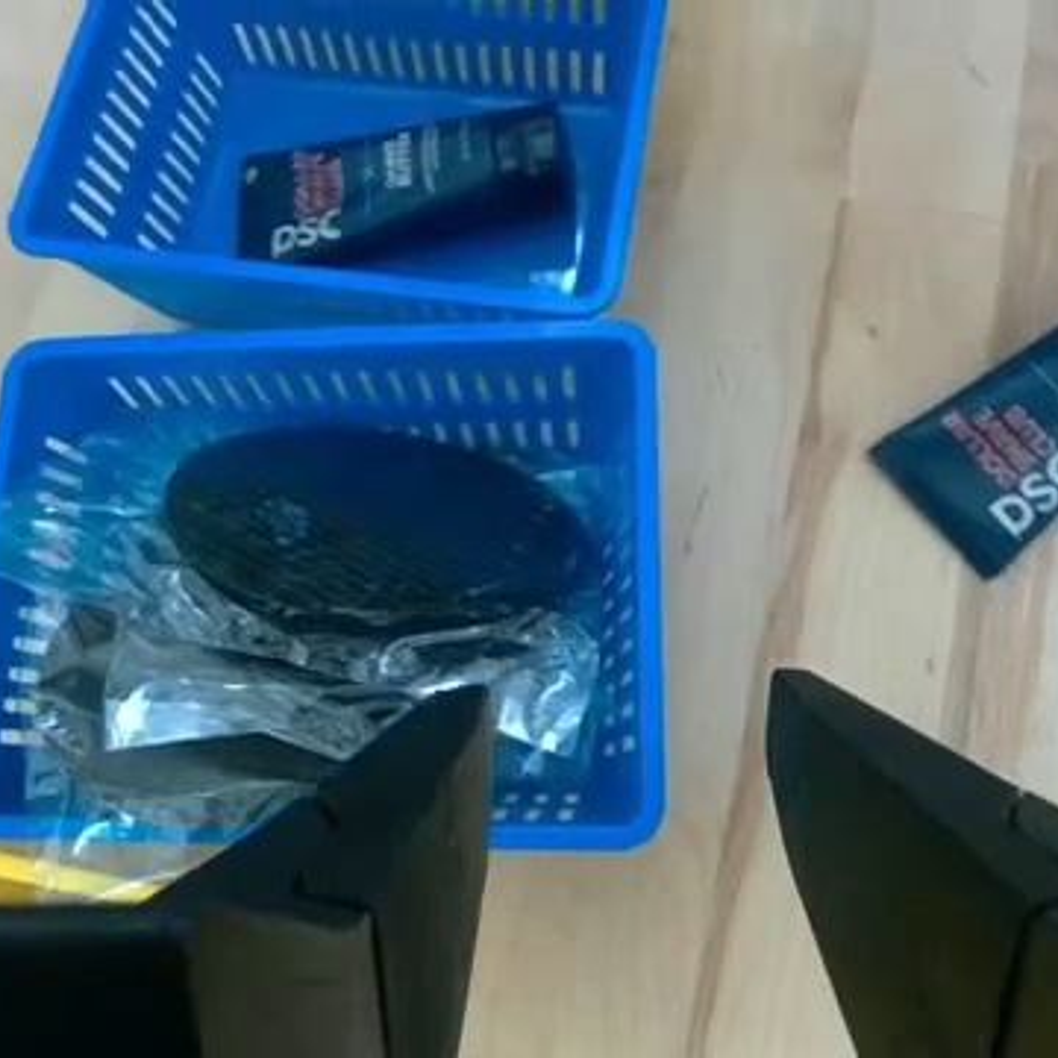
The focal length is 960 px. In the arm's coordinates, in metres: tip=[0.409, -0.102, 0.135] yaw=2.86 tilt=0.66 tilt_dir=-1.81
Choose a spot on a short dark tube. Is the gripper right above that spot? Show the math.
Short dark tube: at (398, 180)
Spot straight below the gripper: (601, 767)
Error right in the picture ≈ -0.055 m
Error up in the picture ≈ 0.163 m
Picture right, in the arm's axes = (cos(yaw), sin(yaw)) = (cos(2.86), sin(2.86)) = (-0.961, 0.278)
Picture up, in the arm's axes = (-sin(yaw), cos(yaw)) = (-0.278, -0.961)
Move = error right * picture right + error up * picture up = -0.055 * (-0.961, 0.278) + 0.163 * (-0.278, -0.961) = (0.008, -0.172) m
Target = tip + move = (0.409, -0.102) + (0.008, -0.172) = (0.417, -0.274) m
Distance to move = sqrt(0.008^2 + (-0.172)^2) = 0.172 m
Lined up (within 0.02 m)? 0.172 >= 0.02, so no
